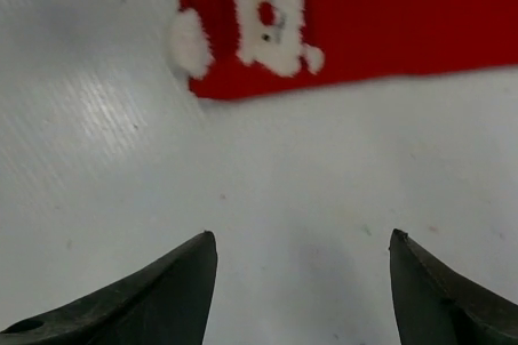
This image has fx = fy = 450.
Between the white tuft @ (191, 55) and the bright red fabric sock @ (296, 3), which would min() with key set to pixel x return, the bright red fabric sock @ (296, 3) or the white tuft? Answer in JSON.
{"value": "the white tuft"}
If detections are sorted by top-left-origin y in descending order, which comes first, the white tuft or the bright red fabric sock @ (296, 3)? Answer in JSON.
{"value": "the white tuft"}
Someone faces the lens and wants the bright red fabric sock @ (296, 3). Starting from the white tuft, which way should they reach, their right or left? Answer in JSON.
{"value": "left"}
